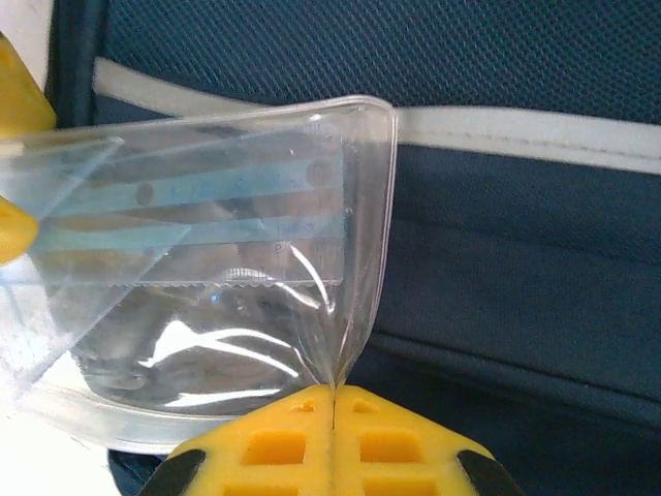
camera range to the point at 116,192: 120mm
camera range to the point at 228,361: 124mm
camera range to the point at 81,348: 139mm
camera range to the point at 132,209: 120mm
